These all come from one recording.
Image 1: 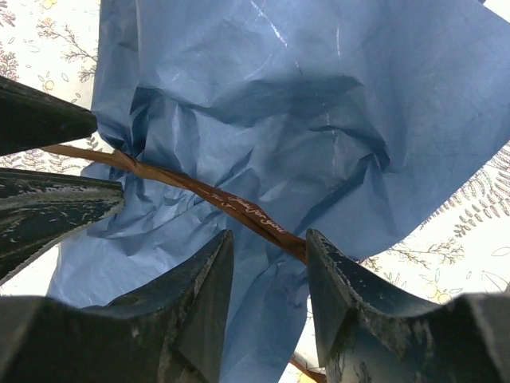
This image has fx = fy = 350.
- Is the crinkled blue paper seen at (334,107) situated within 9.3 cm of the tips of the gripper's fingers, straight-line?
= yes
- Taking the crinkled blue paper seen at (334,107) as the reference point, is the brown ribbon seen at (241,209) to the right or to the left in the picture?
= left
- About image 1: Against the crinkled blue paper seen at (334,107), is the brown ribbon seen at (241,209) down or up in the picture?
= down
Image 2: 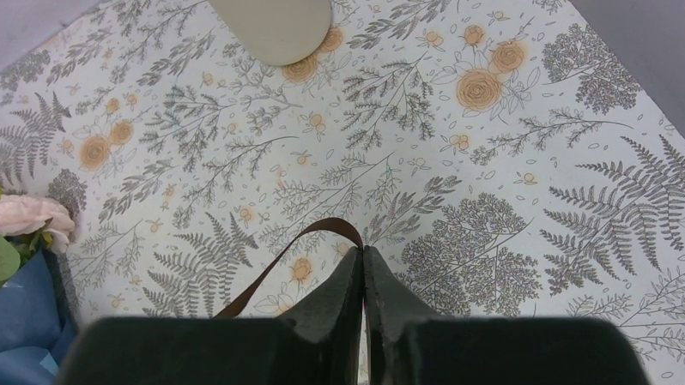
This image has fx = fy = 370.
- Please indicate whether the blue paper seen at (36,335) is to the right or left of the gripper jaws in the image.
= left
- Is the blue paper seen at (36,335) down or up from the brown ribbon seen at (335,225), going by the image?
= down
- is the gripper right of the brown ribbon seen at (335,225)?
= yes
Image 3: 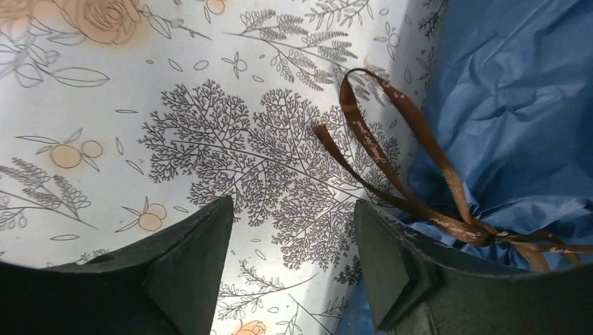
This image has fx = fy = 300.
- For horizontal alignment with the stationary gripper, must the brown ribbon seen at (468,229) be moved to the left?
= yes
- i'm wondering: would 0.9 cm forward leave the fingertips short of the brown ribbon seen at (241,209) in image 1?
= yes
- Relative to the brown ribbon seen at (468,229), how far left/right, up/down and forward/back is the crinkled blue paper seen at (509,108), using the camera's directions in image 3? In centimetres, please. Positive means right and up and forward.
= [+1.7, +6.3, -0.7]
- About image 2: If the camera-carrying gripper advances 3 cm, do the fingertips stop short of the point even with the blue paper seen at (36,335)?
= yes
